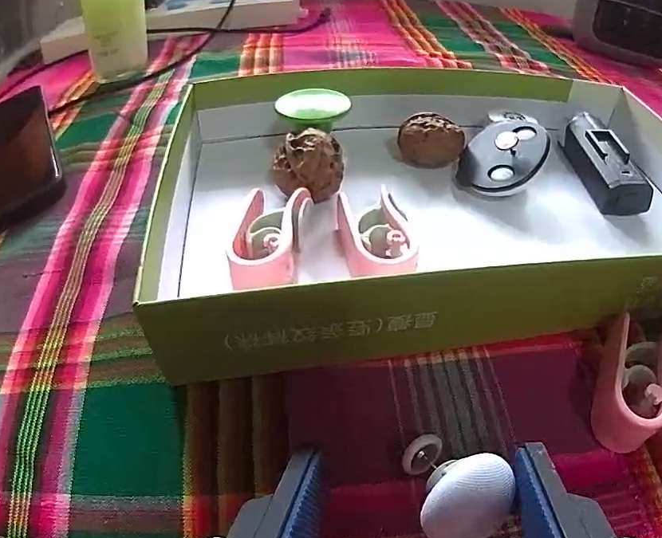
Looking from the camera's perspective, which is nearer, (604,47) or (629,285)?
(629,285)

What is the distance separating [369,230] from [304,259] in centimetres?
2.6

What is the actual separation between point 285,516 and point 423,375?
71 millimetres

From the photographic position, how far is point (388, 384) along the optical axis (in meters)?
0.142

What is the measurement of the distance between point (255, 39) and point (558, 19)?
1.176 ft

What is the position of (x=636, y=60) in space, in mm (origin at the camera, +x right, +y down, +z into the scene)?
(289, -221, 389)

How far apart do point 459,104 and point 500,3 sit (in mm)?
456

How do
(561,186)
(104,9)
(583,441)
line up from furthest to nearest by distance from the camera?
(104,9)
(561,186)
(583,441)

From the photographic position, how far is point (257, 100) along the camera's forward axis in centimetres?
22.9

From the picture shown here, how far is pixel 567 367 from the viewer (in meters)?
0.143

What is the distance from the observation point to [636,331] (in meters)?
0.152

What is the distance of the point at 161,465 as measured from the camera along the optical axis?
0.408ft

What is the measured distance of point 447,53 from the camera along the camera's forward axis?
0.344 meters

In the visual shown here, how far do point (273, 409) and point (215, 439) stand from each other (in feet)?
0.063

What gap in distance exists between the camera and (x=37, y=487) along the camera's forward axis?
0.118 m

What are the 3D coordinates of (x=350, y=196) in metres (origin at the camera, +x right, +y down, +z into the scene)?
(0.008, -0.031, 0.206)

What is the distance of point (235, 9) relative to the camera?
38.8cm

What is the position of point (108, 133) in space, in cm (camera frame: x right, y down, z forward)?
(-13.3, -8.2, 26.2)

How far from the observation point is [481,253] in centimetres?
18.1

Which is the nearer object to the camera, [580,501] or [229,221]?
[580,501]

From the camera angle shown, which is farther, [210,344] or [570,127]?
[570,127]

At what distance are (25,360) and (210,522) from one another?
3.71 inches

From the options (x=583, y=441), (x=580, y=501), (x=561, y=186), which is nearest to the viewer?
(x=580, y=501)
